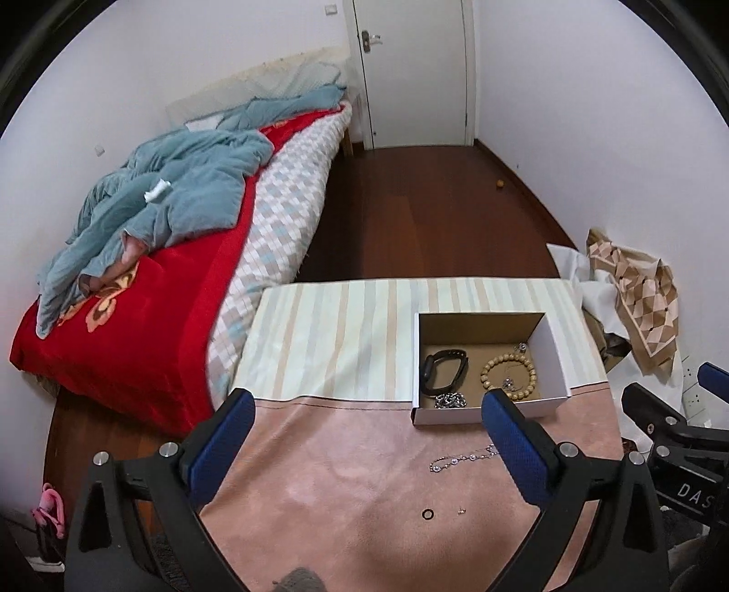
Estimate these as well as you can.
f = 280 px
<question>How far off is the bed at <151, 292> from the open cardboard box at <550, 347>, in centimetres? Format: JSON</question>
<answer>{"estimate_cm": 69.5}</answer>
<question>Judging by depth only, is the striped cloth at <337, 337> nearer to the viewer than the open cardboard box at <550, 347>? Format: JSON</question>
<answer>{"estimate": false}</answer>
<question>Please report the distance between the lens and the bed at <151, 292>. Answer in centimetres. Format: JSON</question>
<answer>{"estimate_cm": 44.8}</answer>
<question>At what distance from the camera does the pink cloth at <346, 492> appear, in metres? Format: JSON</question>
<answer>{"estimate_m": 0.274}</answer>
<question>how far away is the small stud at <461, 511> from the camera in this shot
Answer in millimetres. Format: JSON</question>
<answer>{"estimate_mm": 241}</answer>
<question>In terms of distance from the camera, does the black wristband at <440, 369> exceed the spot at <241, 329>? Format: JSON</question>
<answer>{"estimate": false}</answer>
